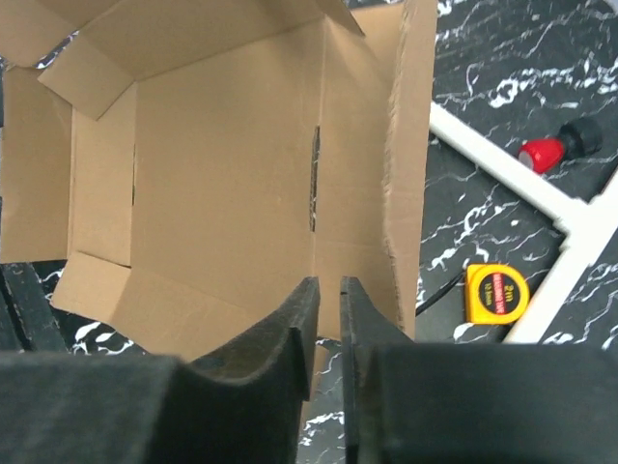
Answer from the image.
Which vertical rule-of-thirds line is the box at (216, 130) nearer to: right or left?
(A) right
(B) left
B
Which side, left or right, should the arm veer to avoid clipping the box at (216, 130)?
(A) left
(B) right
B
